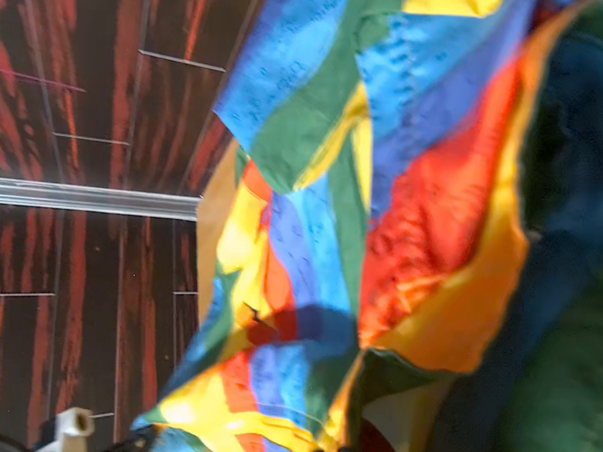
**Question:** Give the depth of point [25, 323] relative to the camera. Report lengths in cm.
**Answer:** 78.0 cm

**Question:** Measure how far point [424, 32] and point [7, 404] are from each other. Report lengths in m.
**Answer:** 0.886 m

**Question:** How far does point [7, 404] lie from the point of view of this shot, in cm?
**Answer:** 72.9 cm

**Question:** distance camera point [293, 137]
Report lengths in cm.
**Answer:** 34.4 cm

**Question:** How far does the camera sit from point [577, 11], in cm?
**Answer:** 13.5 cm

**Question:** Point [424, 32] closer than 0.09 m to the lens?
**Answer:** no

